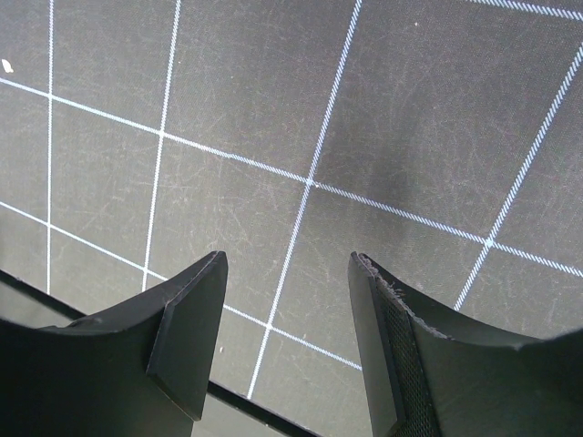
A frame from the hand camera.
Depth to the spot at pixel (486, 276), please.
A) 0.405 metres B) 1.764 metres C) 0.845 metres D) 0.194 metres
D)
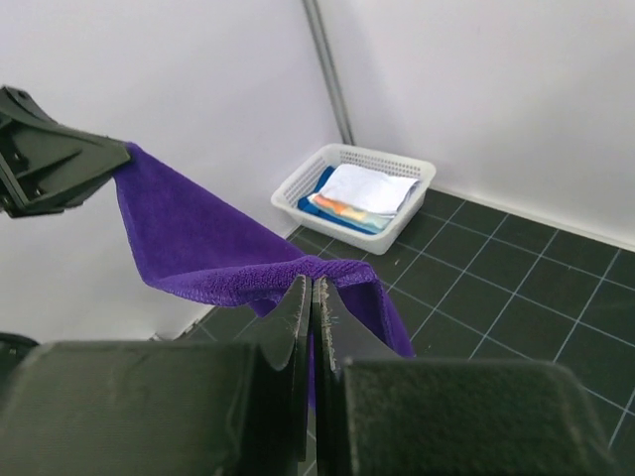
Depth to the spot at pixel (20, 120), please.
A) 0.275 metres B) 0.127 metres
A)
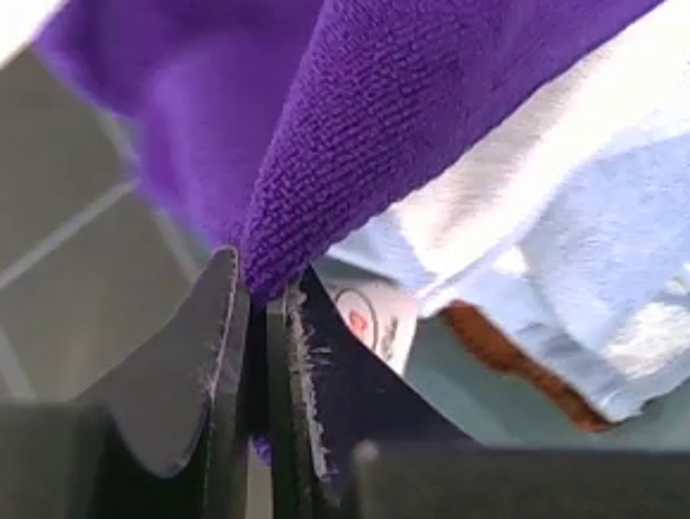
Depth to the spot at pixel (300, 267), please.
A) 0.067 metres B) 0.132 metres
B)
